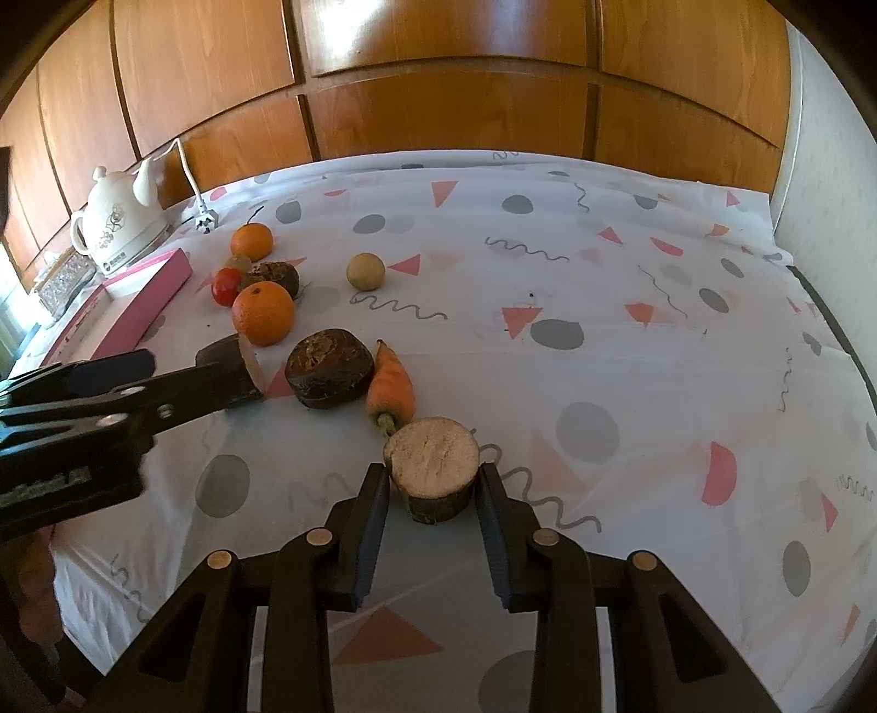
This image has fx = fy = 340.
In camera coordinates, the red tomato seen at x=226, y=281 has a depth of 20.6 cm.
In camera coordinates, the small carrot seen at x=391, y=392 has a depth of 13.5 cm.
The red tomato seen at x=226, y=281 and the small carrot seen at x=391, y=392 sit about 16.9 cm from each other.
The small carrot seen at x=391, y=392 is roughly 1.9 cm across.
